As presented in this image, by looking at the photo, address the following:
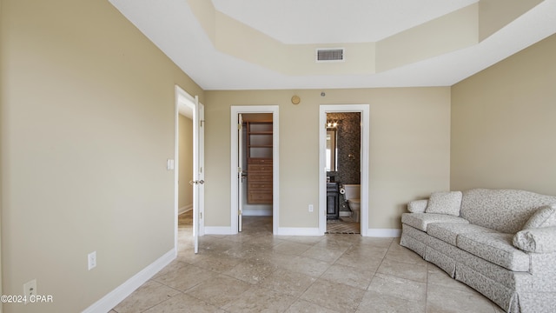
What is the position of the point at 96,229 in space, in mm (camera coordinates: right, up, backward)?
(-1355, -542, -1671)

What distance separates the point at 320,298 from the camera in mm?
1979

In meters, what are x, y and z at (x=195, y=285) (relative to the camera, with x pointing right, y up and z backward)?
(-0.81, -1.27, -2.19)

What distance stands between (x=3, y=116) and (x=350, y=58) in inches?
127

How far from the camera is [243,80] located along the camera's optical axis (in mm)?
3359

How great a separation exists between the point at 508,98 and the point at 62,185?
4.28 m

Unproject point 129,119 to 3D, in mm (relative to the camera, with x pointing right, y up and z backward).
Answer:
(-1340, 332, -2010)

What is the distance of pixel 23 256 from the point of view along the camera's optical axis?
3.98ft

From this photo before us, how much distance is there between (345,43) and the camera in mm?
2986

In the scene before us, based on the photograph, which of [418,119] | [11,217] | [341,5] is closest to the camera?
[11,217]

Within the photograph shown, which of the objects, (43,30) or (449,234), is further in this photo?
(449,234)

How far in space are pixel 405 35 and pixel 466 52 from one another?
0.67 meters

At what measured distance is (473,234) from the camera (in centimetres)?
224

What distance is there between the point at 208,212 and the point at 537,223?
3.92 meters

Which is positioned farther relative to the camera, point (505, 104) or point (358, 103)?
point (358, 103)

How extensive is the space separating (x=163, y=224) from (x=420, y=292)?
2728mm

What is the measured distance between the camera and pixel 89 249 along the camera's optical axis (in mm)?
1618

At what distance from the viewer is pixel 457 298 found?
1.98 m

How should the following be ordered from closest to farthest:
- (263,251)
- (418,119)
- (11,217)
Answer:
(11,217)
(263,251)
(418,119)

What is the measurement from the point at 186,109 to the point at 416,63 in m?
4.43

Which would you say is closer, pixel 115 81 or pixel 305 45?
pixel 115 81

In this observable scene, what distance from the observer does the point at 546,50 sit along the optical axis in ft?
7.18

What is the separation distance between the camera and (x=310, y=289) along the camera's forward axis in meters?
2.12
